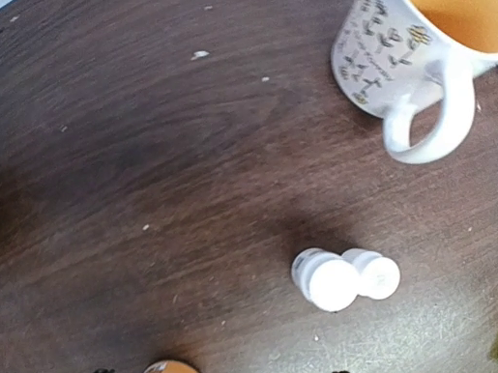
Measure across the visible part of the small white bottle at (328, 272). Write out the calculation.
Physical size: about 3.0 cm
Edge pixels: (309, 301), (340, 256)
Size in the image = sqrt((340 - 309)^2 + (301 - 256)^2) = 55 px
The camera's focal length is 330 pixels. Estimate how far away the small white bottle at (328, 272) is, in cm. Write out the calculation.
Distance from the camera = focal length * physical size / size in the image = 330 * 3.0 / 55 = 18.0 cm
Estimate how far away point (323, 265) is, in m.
0.17
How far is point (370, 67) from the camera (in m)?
0.17
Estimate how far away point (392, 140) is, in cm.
19.5
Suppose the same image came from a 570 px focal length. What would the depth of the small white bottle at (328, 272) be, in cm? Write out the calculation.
Distance from the camera = focal length * physical size / size in the image = 570 * 3.0 / 55 = 31.1 cm
